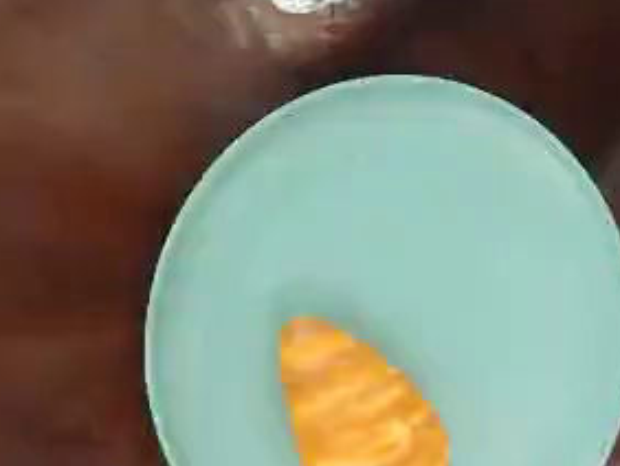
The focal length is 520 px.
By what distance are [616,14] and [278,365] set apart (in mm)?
268

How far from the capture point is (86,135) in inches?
9.63

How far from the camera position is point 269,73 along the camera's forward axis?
26.6 cm

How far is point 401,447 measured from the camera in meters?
0.211

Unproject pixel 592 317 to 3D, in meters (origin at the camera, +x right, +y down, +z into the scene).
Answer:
(0.152, 0.045, 0.272)

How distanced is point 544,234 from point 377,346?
106 millimetres

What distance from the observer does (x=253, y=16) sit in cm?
26.8

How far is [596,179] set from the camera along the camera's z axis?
30.3 cm

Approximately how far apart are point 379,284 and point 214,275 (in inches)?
3.04

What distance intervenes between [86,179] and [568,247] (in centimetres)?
23.4

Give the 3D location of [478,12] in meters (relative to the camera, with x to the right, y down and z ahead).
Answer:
(0.085, -0.107, 0.296)

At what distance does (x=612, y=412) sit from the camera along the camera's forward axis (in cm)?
26.6

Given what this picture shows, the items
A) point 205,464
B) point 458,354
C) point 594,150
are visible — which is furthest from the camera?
point 594,150

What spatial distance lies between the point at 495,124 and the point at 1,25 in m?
0.217

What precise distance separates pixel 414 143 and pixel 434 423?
13.1cm

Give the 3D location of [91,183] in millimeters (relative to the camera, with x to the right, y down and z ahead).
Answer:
(-93, -19, 242)

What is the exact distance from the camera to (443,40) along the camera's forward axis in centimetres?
29.0

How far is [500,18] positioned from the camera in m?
0.299

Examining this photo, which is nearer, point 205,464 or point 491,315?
point 205,464

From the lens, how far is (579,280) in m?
0.274

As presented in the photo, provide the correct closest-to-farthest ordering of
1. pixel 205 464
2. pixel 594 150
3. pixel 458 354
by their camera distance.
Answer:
pixel 205 464
pixel 458 354
pixel 594 150

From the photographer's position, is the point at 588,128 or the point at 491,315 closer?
the point at 491,315

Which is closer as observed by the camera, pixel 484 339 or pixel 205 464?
pixel 205 464
